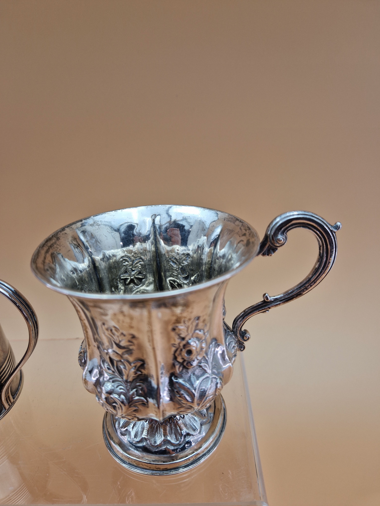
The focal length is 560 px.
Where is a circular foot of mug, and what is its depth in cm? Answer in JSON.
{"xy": [165, 439], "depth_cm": 25.6}
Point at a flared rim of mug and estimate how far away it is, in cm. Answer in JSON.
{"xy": [141, 295], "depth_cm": 19.8}
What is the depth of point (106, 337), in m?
0.221
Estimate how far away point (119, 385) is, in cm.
22.8
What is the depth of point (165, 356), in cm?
22.2
